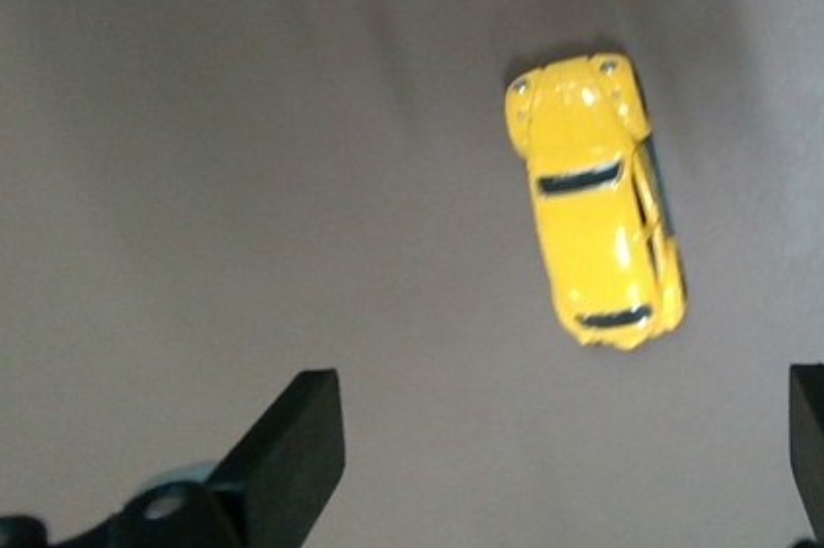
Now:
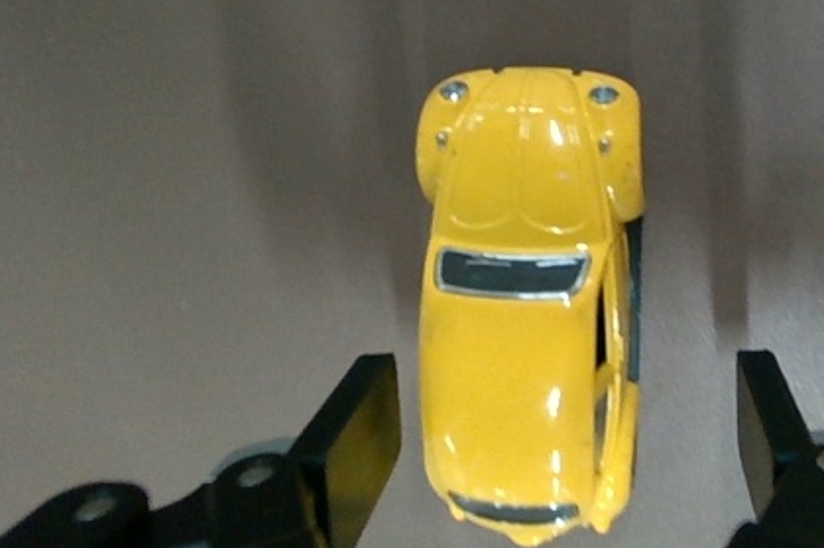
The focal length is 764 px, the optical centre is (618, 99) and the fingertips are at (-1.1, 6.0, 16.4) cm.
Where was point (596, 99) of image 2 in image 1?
[605, 69]
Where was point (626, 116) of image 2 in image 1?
[624, 76]
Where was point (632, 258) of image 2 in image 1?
[651, 159]
